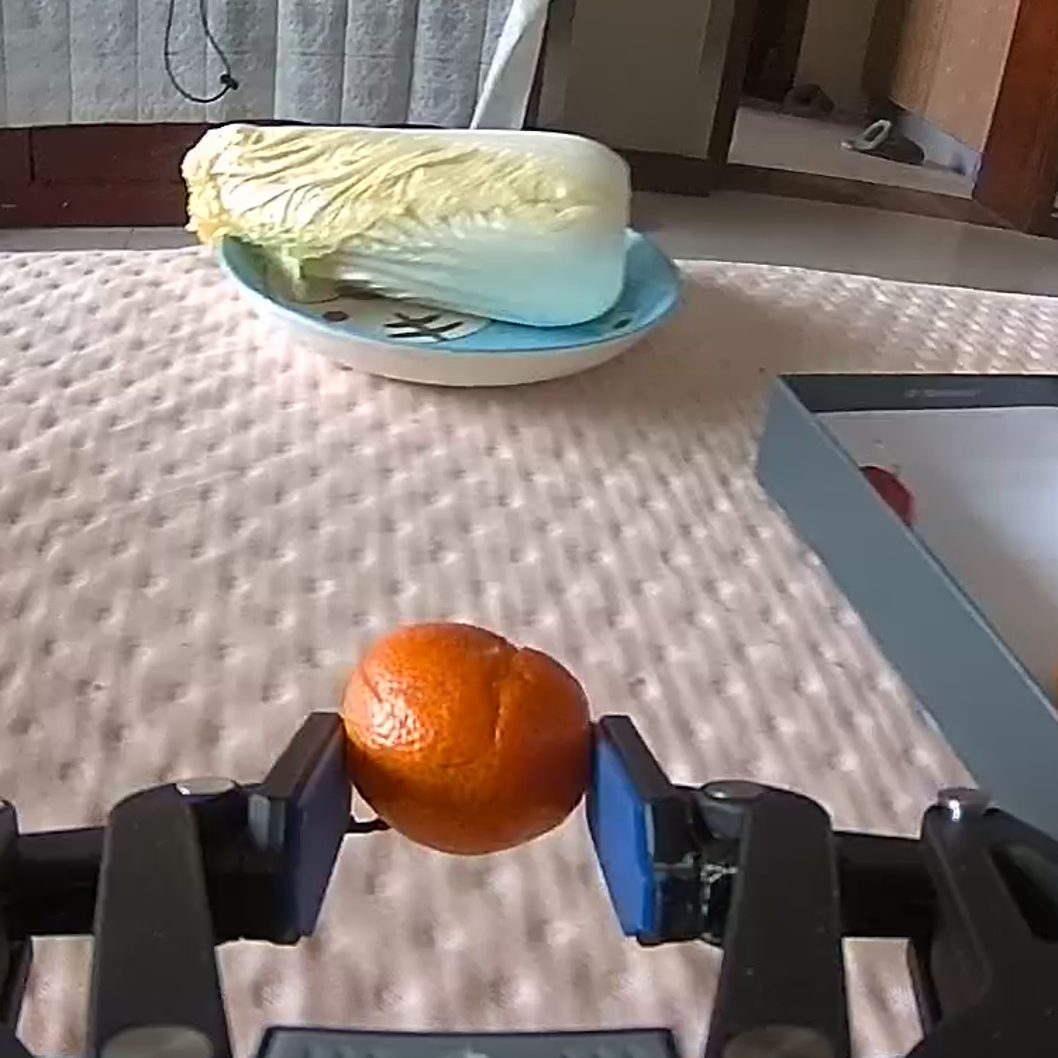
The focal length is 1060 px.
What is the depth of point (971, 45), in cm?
277.8
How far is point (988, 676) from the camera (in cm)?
25.9
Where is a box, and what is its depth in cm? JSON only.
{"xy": [1055, 510], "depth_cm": 39.1}
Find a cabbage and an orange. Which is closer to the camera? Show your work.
Cabbage: pixel (485, 224), depth: about 42.3 cm
Orange: pixel (469, 733), depth: about 13.8 cm
Compare the depths: 13.8 < 42.3
Closer to the camera: orange
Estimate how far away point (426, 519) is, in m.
0.349
